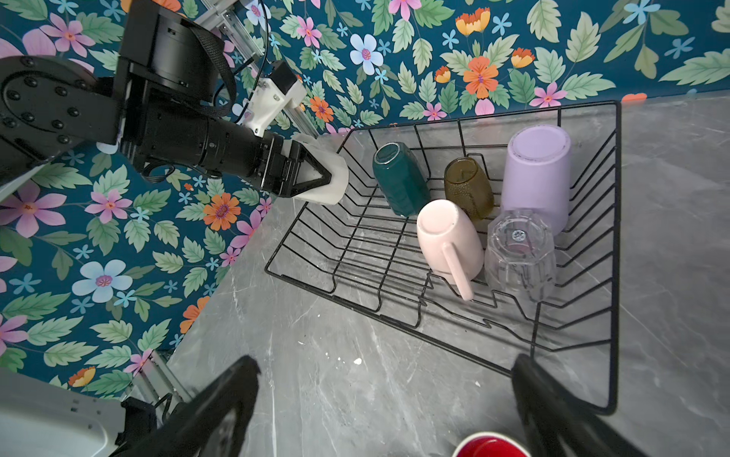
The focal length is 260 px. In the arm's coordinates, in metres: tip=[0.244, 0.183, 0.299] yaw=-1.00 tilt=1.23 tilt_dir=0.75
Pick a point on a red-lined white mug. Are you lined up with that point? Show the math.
Red-lined white mug: pixel (492, 441)
Where the gripper would land if lowered straight down: (493, 429)
Offset right in the picture ≈ 0.005 m
Offset up in the picture ≈ -0.013 m
Picture right, in the arm's axes = (cos(yaw), sin(yaw)) = (cos(-1.00), sin(-1.00)) = (0.540, -0.841)
Picture up, in the arm's axes = (-sin(yaw), cos(yaw)) = (0.841, 0.540)
Move = offset right × picture right + offset up × picture up = 0.005 × (0.540, -0.841) + (-0.013) × (0.841, 0.540) = (-0.008, -0.011) m
Goal = tip + move = (0.244, 0.183) + (-0.008, -0.011) = (0.236, 0.172) m
Distance to move = √((-0.008)² + (-0.011)²) = 0.014 m
Lined up (within 0.02 m)? 0.014 < 0.02, so yes
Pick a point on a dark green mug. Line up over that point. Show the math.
Dark green mug: pixel (396, 170)
Where the gripper would land if lowered straight down: (493, 429)
Offset right in the picture ≈ -0.043 m
Offset up in the picture ≈ 0.303 m
Picture right, in the arm's axes = (cos(yaw), sin(yaw)) = (cos(-1.00), sin(-1.00)) = (0.540, -0.841)
Picture up, in the arm's axes = (-sin(yaw), cos(yaw)) = (0.841, 0.540)
Move = offset right × picture right + offset up × picture up = -0.043 × (0.540, -0.841) + 0.303 × (0.841, 0.540) = (0.232, 0.200) m
Goal = tip + move = (0.244, 0.183) + (0.232, 0.200) = (0.476, 0.383) m
Distance to move = √(0.232² + 0.200²) = 0.306 m
Lined up before the move (within 0.02 m)? 0.306 ≥ 0.02, so no
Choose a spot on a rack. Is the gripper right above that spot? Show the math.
Rack: pixel (348, 254)
Where the gripper would land if lowered straight down: (493, 429)
Offset right in the picture ≈ -0.206 m
Offset up in the picture ≈ 0.277 m
Picture right, in the arm's axes = (cos(yaw), sin(yaw)) = (cos(-1.00), sin(-1.00)) = (0.540, -0.841)
Picture up, in the arm's axes = (-sin(yaw), cos(yaw)) = (0.841, 0.540)
Move = offset right × picture right + offset up × picture up = -0.206 × (0.540, -0.841) + 0.277 × (0.841, 0.540) = (0.122, 0.323) m
Goal = tip + move = (0.244, 0.183) + (0.122, 0.323) = (0.366, 0.506) m
Distance to move = √(0.122² + 0.323²) = 0.345 m
Lined up (within 0.02 m)? 0.345 ≥ 0.02, so no
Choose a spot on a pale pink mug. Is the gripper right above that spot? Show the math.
Pale pink mug: pixel (449, 242)
Where the gripper would land if lowered straight down: (493, 429)
Offset right in the picture ≈ 0.013 m, after correcting for the viewing angle (in raw pixels, the point is left of the landing spot)
Offset up in the picture ≈ 0.159 m
Picture right, in the arm's axes = (cos(yaw), sin(yaw)) = (cos(-1.00), sin(-1.00)) = (0.540, -0.841)
Picture up, in the arm's axes = (-sin(yaw), cos(yaw)) = (0.841, 0.540)
Move = offset right × picture right + offset up × picture up = 0.013 × (0.540, -0.841) + 0.159 × (0.841, 0.540) = (0.141, 0.075) m
Goal = tip + move = (0.244, 0.183) + (0.141, 0.075) = (0.385, 0.258) m
Distance to move = √(0.141² + 0.075²) = 0.160 m
Lined up (within 0.02 m)? 0.160 ≥ 0.02, so no
